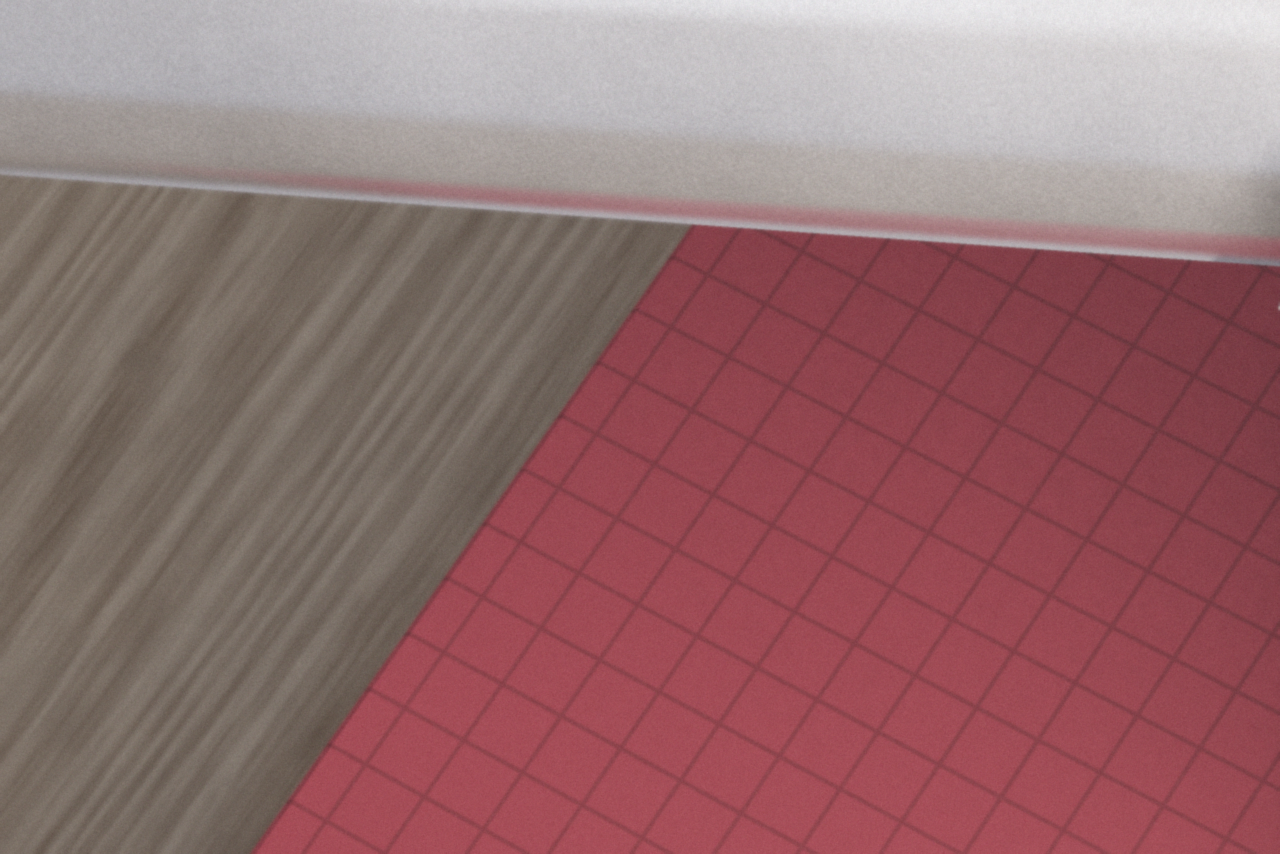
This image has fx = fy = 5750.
The point at (241, 167) and the point at (617, 233): which is further from the camera? The point at (617, 233)
closer to camera: the point at (857, 47) or the point at (385, 206)? The point at (857, 47)
Do you think the point at (589, 350) or the point at (859, 710) is closer to the camera? The point at (859, 710)
camera to the point at (577, 11) distance pls
Spell it out. Eighty-eight centimetres
